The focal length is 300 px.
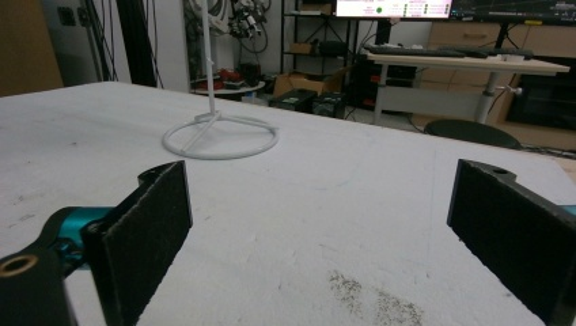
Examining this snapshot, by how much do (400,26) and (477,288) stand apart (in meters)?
3.128

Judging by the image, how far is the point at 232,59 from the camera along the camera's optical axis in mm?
3116

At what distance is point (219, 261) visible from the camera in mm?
180

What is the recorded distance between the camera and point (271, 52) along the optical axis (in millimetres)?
3270

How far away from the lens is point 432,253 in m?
0.192

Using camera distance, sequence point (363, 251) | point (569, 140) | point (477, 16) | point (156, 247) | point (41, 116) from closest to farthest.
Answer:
point (156, 247), point (363, 251), point (41, 116), point (477, 16), point (569, 140)

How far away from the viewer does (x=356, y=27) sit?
294.9 centimetres

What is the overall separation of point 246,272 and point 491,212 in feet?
0.444

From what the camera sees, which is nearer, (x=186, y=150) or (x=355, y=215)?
(x=355, y=215)

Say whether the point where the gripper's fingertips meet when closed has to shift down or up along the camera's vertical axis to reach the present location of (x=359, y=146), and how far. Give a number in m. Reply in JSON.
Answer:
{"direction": "up", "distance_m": 0.026}

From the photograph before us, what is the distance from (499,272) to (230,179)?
0.738 ft

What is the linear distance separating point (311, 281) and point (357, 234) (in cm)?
5.6

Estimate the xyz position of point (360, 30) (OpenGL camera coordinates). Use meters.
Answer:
(0.737, 1.331, -2.965)

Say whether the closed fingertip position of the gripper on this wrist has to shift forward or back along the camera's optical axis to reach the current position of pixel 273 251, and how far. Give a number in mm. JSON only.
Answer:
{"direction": "forward", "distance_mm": 76}

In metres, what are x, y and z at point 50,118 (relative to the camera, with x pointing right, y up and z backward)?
(-0.328, 0.061, -0.406)

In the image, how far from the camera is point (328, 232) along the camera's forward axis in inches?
8.15

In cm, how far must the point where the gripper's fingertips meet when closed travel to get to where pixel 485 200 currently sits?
5.6

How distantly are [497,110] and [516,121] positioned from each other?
0.182m

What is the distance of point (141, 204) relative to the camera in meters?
0.061

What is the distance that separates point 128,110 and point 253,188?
1.008 ft

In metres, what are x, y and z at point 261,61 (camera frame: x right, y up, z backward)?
(-0.295, 1.140, -3.338)

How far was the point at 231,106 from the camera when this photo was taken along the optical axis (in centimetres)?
49.3

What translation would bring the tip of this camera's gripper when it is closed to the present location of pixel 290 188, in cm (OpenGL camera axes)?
(-0.7, -1.6, -14.9)

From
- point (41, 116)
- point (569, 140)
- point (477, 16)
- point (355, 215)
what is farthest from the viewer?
point (569, 140)

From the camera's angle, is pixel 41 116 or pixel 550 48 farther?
pixel 550 48

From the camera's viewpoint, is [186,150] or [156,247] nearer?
[156,247]

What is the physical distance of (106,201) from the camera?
232mm
